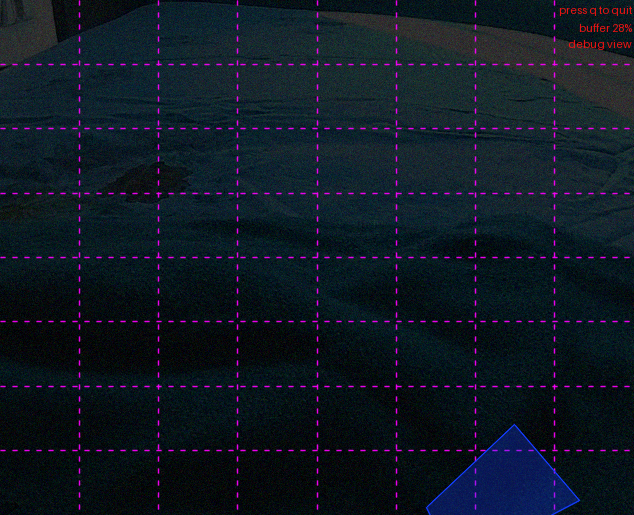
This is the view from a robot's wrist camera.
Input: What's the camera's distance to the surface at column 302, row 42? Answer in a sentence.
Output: The camera is 79.4 cm from the surface at column 302, row 42.
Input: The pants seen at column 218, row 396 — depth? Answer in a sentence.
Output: It's roughly 16.6 cm from the lens.
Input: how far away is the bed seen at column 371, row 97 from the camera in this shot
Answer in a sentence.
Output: The camera is 51.4 cm from the bed seen at column 371, row 97.
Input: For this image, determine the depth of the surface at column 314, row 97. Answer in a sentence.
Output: It's 51.1 cm away.
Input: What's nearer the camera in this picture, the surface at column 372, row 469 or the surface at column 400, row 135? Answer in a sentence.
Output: The surface at column 372, row 469 is closer to the camera.
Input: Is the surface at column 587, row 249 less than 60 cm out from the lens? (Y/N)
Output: Y
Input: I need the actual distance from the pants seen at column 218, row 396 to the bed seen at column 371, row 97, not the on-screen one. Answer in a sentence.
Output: My estimate is 40.5 cm.
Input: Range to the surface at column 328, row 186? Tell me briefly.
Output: 34.2 cm from the camera.
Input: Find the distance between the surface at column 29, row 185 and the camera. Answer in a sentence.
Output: The camera is 36.1 cm from the surface at column 29, row 185.
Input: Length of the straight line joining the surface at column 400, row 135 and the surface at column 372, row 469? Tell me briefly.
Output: Approximately 32.1 cm.
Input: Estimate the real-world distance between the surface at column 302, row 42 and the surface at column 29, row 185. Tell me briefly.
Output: ~53.6 cm
